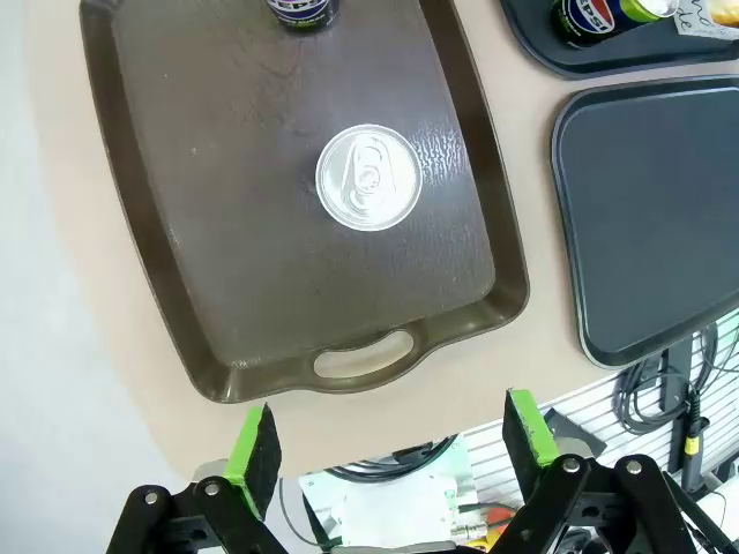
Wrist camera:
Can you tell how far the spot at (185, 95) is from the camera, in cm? 27.6 cm.
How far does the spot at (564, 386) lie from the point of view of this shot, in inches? 15.1 in.
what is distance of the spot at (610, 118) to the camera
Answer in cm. 30.6 cm.
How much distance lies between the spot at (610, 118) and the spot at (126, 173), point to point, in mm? 410 mm.
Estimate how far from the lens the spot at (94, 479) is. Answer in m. 0.387 m.
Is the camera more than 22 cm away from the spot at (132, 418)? Yes.
